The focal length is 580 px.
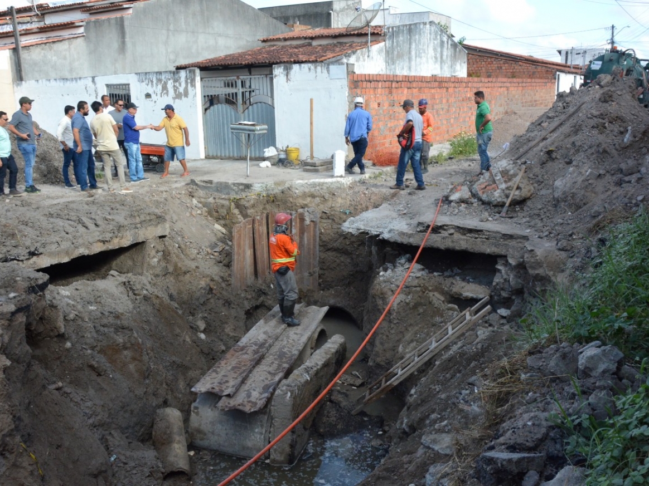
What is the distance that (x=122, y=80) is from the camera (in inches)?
600

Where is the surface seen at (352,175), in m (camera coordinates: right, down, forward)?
(0.58, -1.41, 11.97)

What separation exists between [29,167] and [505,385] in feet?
28.7

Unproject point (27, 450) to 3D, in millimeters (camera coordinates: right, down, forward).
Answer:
(-2377, 1657, 4552)

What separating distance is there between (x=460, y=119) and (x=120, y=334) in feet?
45.8

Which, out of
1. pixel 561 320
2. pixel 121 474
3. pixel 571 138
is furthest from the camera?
pixel 571 138

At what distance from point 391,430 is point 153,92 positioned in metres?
11.6

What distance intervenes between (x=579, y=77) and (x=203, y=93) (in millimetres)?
23320

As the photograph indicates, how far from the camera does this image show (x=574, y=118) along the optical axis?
9.95 m

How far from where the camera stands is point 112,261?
8394 millimetres

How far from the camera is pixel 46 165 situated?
11688 millimetres

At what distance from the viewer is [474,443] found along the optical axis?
379 cm

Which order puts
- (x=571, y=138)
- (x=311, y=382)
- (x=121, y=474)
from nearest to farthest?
(x=121, y=474) → (x=311, y=382) → (x=571, y=138)

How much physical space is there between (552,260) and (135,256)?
576 cm

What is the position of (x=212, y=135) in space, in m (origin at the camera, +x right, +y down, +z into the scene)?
(-2.89, -2.78, 14.75)

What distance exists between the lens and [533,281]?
6.72 meters

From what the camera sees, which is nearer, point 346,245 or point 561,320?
point 561,320

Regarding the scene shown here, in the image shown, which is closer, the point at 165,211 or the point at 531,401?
the point at 531,401

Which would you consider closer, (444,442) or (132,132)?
(444,442)

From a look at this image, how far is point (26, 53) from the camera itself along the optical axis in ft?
54.5

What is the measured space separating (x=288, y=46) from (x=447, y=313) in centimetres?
1126

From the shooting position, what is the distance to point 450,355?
6.15 m

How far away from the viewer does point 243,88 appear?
14292mm
